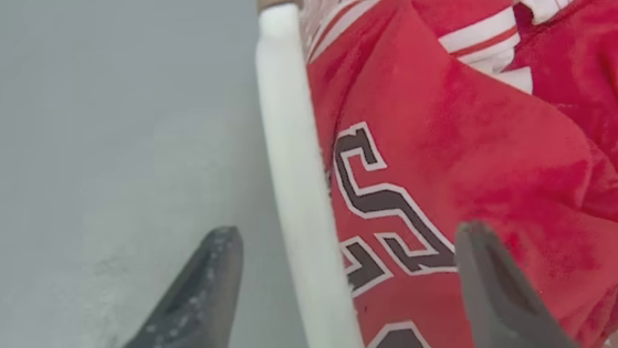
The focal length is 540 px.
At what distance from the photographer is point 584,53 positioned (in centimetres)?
26.6

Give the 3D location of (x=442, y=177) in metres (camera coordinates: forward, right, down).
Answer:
(0.217, 0.054, 0.001)

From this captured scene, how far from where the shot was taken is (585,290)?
20.4cm

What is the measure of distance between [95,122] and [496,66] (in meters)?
0.207

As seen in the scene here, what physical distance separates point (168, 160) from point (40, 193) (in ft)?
0.221

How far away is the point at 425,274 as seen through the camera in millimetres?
212

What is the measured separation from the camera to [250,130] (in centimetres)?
30.0

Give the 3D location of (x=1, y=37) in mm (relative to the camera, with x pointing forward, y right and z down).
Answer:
(298, -157, -71)

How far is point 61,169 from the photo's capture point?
0.297m

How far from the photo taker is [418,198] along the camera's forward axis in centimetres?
21.9

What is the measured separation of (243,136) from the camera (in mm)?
300

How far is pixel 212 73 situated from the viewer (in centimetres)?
30.1

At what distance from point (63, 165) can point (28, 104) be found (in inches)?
1.42

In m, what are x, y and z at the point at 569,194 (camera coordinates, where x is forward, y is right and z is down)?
(0.218, 0.109, 0.008)

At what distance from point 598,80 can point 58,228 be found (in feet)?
0.944

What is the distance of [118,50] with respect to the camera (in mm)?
300

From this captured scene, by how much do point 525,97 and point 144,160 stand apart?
0.636 ft

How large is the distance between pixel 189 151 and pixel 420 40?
0.136 meters
